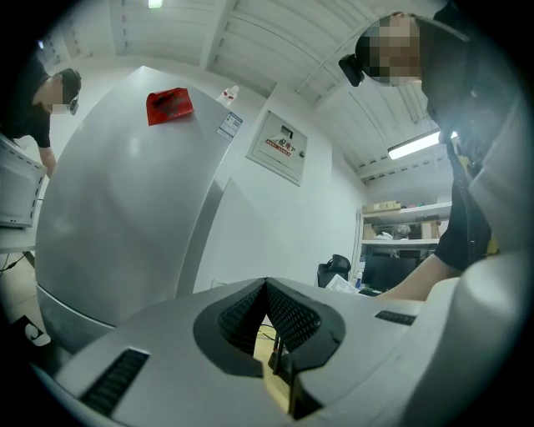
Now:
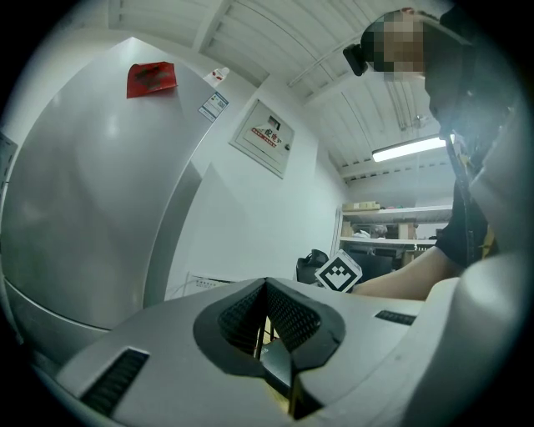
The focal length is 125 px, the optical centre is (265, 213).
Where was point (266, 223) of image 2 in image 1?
[286, 231]
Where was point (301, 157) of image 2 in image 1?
[316, 162]
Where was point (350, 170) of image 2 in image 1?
[368, 170]
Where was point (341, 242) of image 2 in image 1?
[363, 245]
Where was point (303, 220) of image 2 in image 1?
[322, 226]
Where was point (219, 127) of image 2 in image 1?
[236, 144]
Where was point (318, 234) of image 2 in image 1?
[339, 239]
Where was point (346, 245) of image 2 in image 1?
[369, 248]
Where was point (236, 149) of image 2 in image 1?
[253, 162]
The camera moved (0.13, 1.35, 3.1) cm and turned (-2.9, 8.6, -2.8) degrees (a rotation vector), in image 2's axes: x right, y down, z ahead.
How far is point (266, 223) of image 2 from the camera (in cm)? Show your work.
Same point in image 1: (286, 231)
Lens distortion: small
Corrected for the turn = (286, 231) rotated by (2.9, -8.6, 2.8) degrees = (266, 225)
Shift in y = 225 - 223 = 2 px, too small to triangulate
Estimated depth ≈ 85.2 cm
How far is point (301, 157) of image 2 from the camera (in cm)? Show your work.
Same point in image 1: (316, 162)
Lens distortion: small
Corrected for the turn = (316, 162) rotated by (2.9, -8.6, 2.8) degrees = (299, 159)
Shift in x = 299 - 301 = -2 px, too small to triangulate
Estimated depth ≈ 112.6 cm
